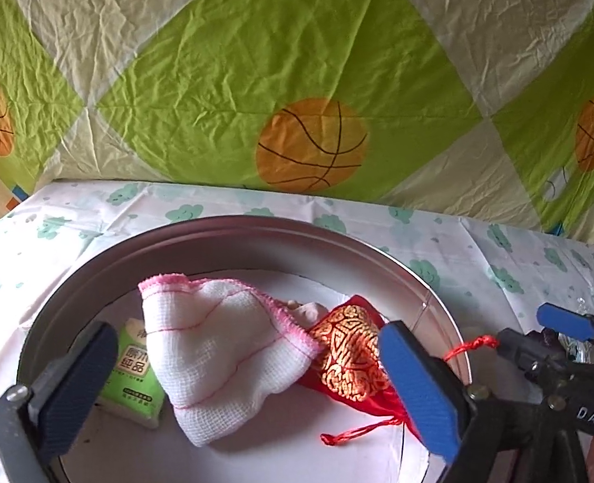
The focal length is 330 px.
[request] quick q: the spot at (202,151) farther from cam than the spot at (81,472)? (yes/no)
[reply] yes
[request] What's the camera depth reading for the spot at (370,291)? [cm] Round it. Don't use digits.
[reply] twenty-seven centimetres
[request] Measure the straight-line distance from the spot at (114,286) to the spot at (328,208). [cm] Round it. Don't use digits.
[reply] thirty centimetres
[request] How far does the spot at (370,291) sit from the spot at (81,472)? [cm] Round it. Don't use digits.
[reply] twenty-five centimetres
